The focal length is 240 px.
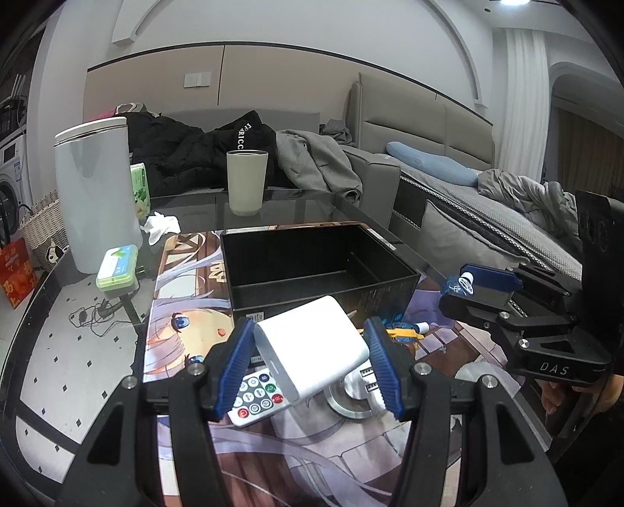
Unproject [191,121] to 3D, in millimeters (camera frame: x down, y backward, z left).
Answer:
(-818, -1122, 706)

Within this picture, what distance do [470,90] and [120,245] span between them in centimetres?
289.8

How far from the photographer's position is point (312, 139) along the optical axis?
944 millimetres

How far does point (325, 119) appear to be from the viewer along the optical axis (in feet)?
4.70

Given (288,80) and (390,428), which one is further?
(288,80)

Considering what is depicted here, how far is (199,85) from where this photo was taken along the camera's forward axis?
107.5 centimetres

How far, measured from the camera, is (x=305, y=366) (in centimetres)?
9.3

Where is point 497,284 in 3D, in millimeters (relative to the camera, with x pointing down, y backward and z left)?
(22, -161, -163)

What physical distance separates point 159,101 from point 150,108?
70mm

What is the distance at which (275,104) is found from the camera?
4.234ft

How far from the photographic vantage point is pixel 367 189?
3.238 ft

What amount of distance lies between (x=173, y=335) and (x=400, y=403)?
221 millimetres

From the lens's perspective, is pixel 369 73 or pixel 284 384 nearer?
pixel 284 384

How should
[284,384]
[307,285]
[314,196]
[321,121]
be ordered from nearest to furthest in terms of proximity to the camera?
[284,384], [307,285], [314,196], [321,121]

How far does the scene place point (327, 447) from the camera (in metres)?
0.14

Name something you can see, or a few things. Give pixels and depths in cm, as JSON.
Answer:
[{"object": "round white USB hub", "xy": [359, 390], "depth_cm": 16.6}, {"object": "white power bank", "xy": [312, 349], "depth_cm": 9.8}, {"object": "beige cup", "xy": [247, 181], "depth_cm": 44.0}, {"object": "open black box", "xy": [312, 269], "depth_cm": 31.4}]

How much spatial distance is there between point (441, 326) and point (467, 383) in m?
0.22

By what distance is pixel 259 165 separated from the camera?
431 millimetres
